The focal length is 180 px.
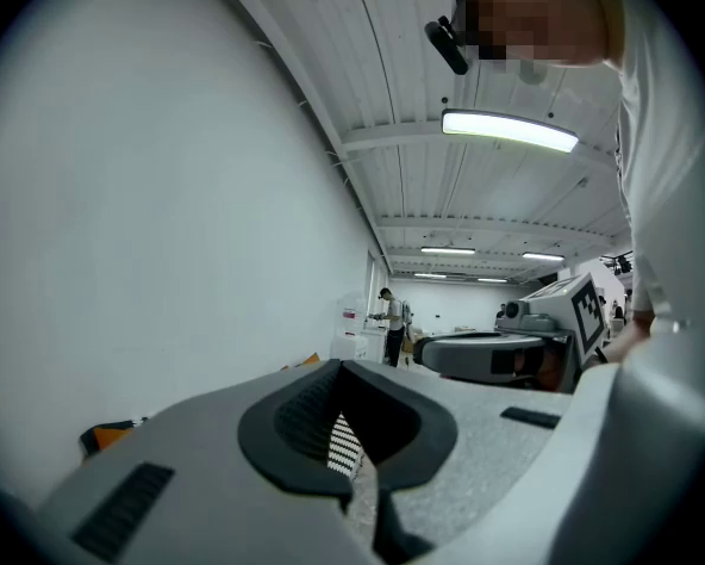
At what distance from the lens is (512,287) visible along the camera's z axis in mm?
5101

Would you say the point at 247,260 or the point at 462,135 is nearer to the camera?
the point at 247,260

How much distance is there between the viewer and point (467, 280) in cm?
553.2

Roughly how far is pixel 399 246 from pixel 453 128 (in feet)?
13.969

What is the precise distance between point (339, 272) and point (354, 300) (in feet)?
1.450

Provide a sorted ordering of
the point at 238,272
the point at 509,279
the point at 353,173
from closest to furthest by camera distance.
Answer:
the point at 238,272, the point at 353,173, the point at 509,279

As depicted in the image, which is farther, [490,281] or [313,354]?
[490,281]

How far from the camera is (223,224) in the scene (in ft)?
2.417

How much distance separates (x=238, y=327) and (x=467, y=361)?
103.3 cm

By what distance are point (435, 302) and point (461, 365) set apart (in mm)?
6173

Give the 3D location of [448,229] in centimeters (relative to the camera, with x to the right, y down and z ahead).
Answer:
(194.0, -105.5, 334.6)

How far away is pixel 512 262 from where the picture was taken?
4453 millimetres

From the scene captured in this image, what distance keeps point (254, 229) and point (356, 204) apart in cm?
240.5

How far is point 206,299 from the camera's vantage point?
677 millimetres

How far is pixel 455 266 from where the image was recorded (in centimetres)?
545.7

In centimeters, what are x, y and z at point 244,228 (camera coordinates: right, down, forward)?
(-58.9, -29.6, 87.2)

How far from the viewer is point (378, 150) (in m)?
1.956

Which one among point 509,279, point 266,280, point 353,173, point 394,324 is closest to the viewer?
point 266,280

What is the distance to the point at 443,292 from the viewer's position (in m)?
5.655

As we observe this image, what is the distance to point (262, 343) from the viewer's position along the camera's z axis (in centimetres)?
103.6

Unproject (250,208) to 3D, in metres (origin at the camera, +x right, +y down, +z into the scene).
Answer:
(-0.578, -0.423, 0.894)

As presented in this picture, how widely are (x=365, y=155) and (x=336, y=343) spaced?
7.577 feet
